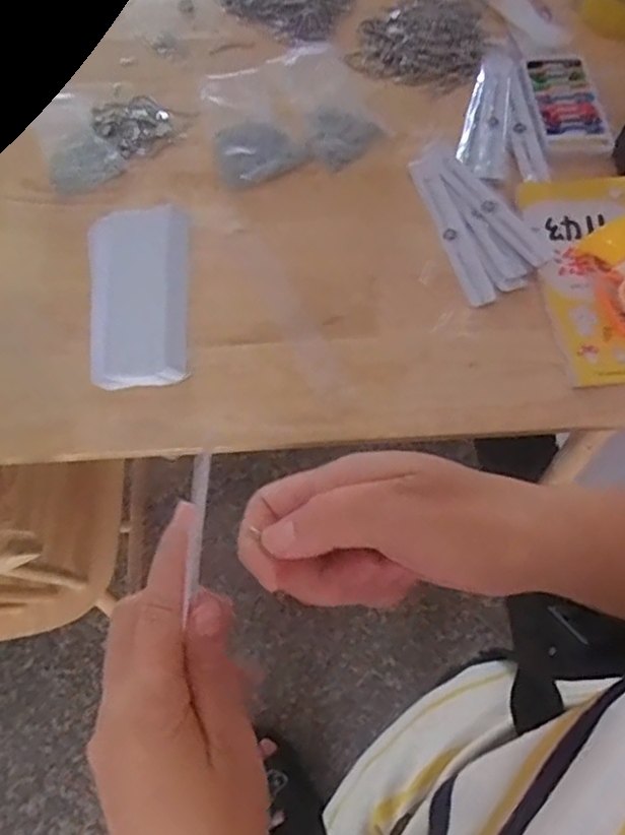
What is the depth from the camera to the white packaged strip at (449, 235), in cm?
74.3
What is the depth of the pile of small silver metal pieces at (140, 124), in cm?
80.1
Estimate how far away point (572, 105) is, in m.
0.815
